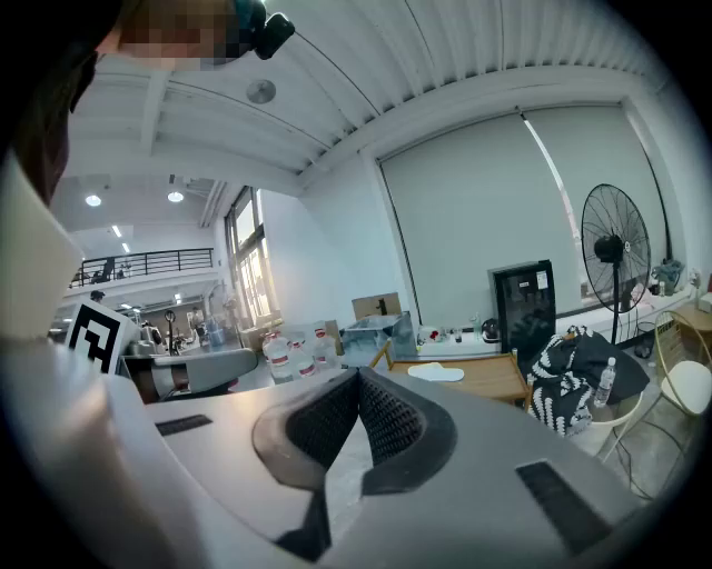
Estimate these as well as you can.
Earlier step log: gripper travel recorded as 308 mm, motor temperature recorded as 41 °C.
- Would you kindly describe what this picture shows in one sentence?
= A wide-angle view over a gripper with dark textured fingers shows a bright, white-walled room with a low wooden table, chairs, large water bottles, a black mini fridge and a standing fan.
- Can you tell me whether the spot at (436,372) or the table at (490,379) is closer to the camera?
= table
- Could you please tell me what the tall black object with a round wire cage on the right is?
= A standing fan
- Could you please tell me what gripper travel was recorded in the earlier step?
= 308 mm
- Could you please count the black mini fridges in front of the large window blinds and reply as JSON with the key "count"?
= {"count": 1}
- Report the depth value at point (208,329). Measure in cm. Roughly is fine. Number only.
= 416
